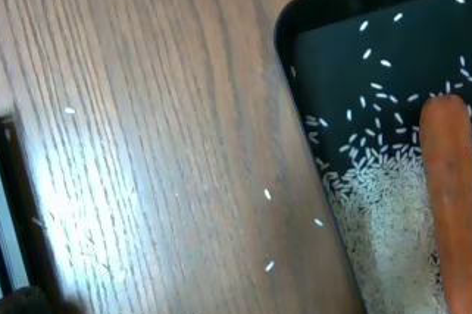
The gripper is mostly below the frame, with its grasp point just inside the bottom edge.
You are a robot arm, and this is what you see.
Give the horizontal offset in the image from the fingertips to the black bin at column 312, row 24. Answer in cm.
2.0 centimeters to the right to line up with the black bin at column 312, row 24.
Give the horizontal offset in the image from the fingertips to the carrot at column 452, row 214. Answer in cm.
9.5 centimeters to the right to line up with the carrot at column 452, row 214.
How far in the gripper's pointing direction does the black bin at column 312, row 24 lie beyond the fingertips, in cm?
About 20.5 centimeters.
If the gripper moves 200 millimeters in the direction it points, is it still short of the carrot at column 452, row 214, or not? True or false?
False
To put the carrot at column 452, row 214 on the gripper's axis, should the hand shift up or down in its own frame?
To aim directly at the carrot at column 452, row 214, the end effector must shift, in its own frame, down.
